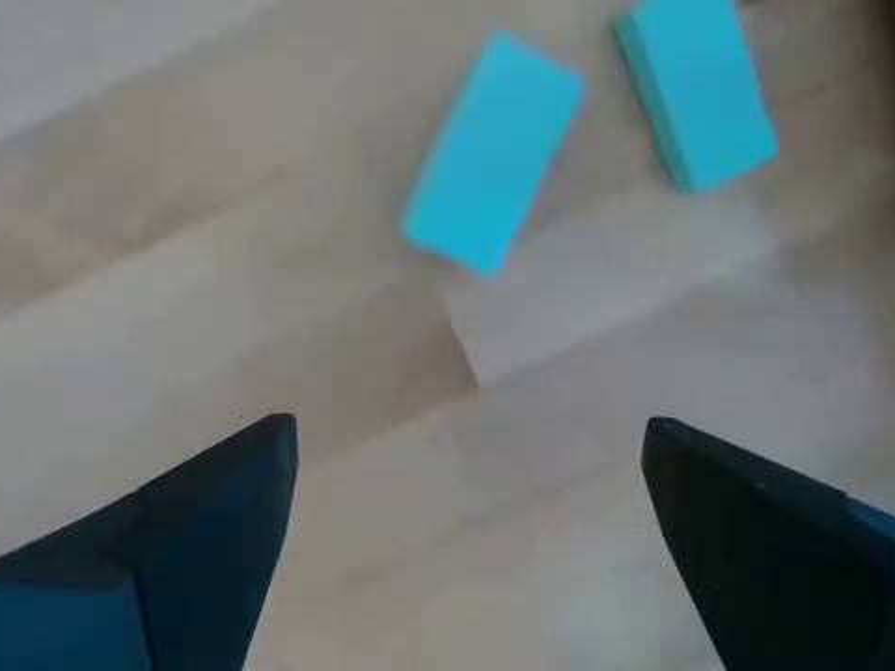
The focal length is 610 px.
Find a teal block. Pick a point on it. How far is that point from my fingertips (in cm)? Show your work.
Where the fingertips would meet: at (476, 437), depth ≈ 10.9 cm
Teal block: at (509, 120), depth ≈ 17.3 cm
Forward = object depth − fingertip depth = 17.3 − 10.9 = 6.4 cm
Right of the fingertips ≈ 1.6 cm
Down from the fingertips ≈ -8.0 cm
Distance = √(forward² + right² + down²) = √(6.4² + 1.6² + (-8.0)²) = 10.4 cm
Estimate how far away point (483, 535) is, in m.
0.244
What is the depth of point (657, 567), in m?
0.254
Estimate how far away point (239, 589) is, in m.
0.079
